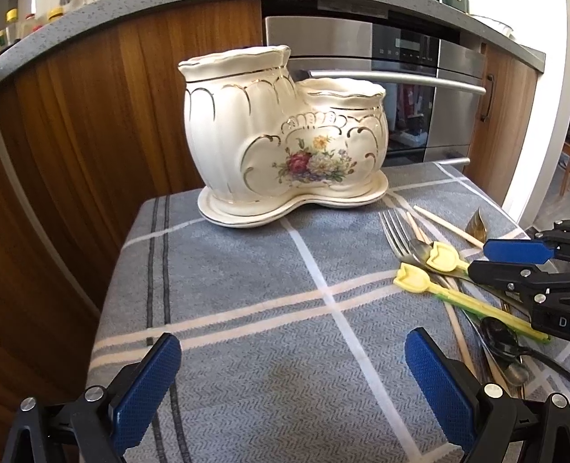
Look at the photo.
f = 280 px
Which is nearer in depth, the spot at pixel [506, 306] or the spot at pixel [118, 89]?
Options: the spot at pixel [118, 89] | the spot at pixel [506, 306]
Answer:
the spot at pixel [506, 306]
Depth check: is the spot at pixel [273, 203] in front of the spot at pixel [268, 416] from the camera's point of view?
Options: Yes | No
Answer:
No
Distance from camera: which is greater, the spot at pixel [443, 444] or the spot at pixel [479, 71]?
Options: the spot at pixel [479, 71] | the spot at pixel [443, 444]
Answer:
the spot at pixel [479, 71]
